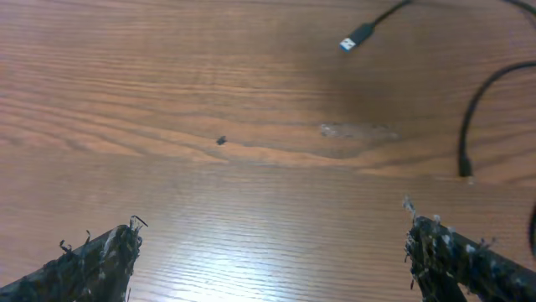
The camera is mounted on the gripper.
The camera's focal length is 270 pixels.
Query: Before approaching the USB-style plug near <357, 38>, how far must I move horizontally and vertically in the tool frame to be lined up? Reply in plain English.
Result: It's 3.9 inches to the right and 2.3 inches up.
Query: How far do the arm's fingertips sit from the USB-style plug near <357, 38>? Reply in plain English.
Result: That's about 11.0 inches.
